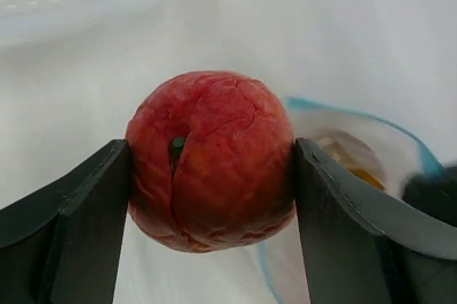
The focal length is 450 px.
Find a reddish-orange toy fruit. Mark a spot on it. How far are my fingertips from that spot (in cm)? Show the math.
Where the fingertips would meet: at (210, 152), depth ≈ 14.9 cm
Reddish-orange toy fruit: at (210, 138), depth ≈ 13.2 cm
Ahead = object depth - fingertip depth = 13.2 - 14.9 = -1.7 cm
Right of the fingertips ≈ 0.0 cm
Down from the fingertips ≈ -0.6 cm
Distance = √(ahead² + right² + down²) = √((-1.7)² + 0.0² + (-0.6)²) = 1.8 cm
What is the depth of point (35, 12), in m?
0.33
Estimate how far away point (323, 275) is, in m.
0.11
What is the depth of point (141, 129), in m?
0.14
